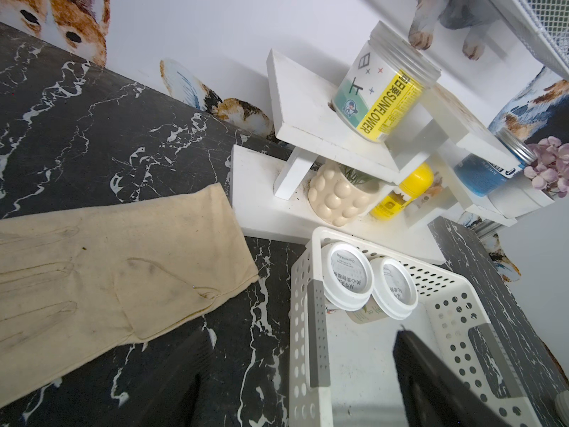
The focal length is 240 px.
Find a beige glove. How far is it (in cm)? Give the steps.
Position in the image: (88, 279)
Edges: (54, 212), (115, 346)
Apparent size = √((115 - 54)² + (346 - 212)²) = 147 px
Physical size ≈ 12.4 cm
Depth = focal length × physical size / apparent size = 240 × 12.4 / 147 = 20.2 cm
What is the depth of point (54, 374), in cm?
15.7
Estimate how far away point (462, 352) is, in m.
0.366
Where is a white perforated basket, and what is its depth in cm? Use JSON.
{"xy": [448, 298], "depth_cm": 39.2}
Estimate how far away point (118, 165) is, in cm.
27.4
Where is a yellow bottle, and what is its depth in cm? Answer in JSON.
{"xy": [415, 184], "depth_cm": 41.0}
